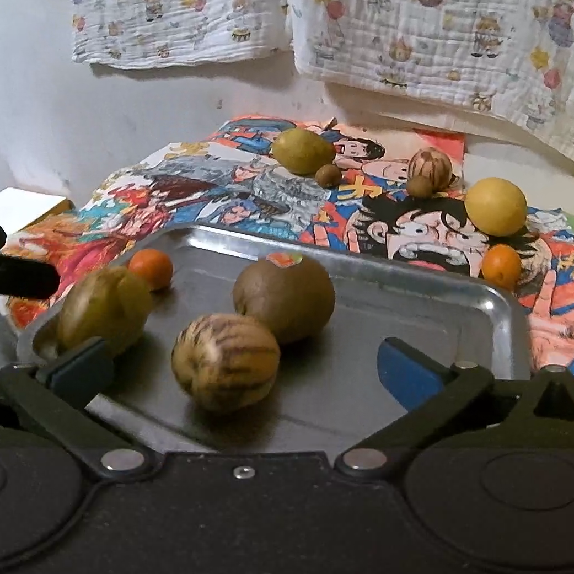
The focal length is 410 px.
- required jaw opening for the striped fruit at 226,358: 5.1cm.
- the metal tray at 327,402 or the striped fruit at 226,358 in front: The striped fruit.
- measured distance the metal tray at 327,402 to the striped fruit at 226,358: 7.0cm.
